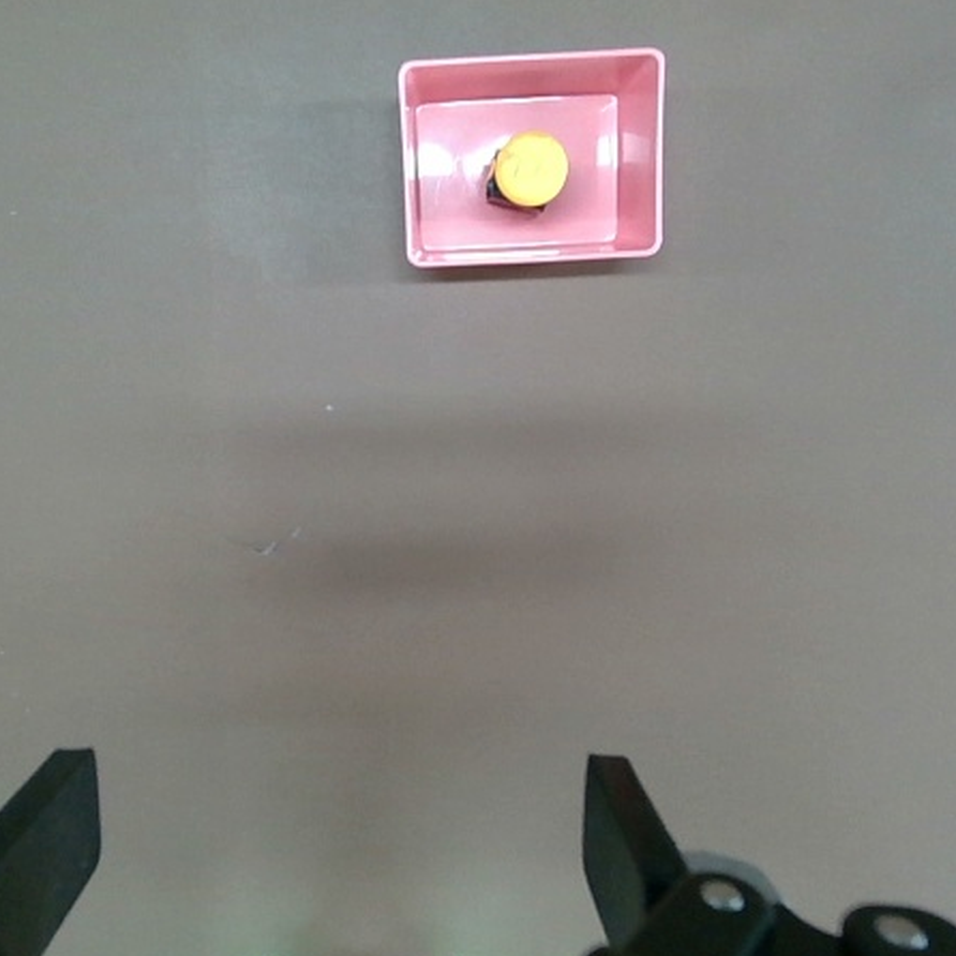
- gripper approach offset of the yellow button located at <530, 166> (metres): 0.305
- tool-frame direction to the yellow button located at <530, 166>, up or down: up
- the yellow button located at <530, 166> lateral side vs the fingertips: right
